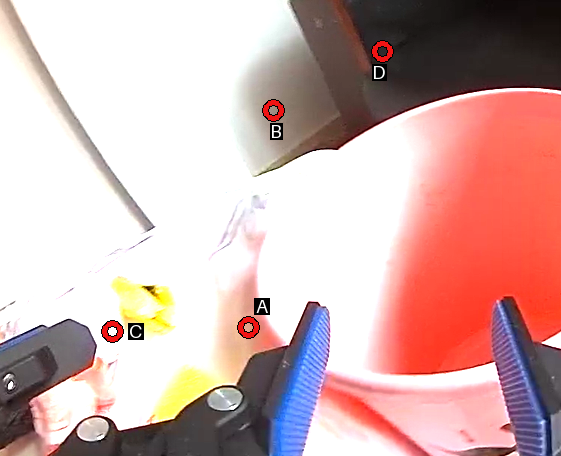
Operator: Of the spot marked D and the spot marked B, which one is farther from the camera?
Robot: The spot marked B, I'd say.
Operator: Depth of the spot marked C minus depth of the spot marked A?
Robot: Around 62 millimeters deeper.
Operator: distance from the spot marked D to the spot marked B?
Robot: It comes to 571 millimeters.
